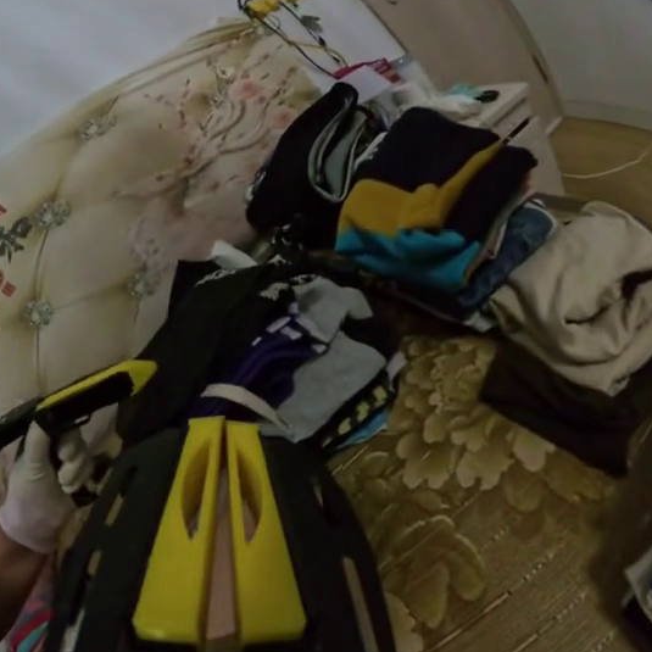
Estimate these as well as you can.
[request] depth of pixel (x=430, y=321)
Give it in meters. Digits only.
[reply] 0.603
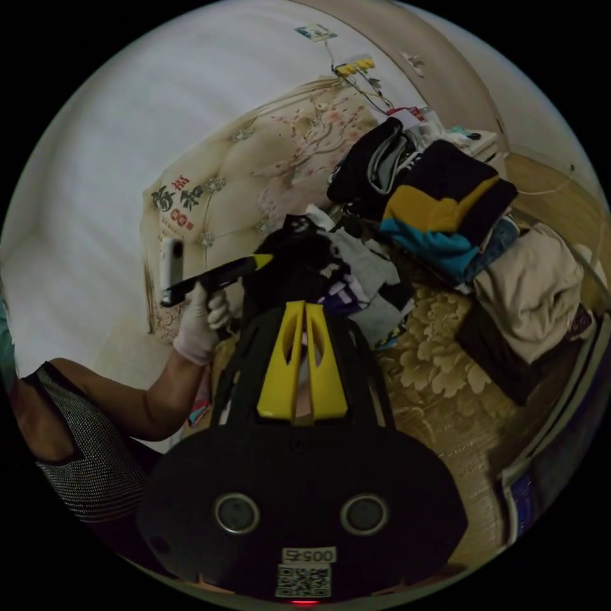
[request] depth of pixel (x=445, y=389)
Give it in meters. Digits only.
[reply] 0.270
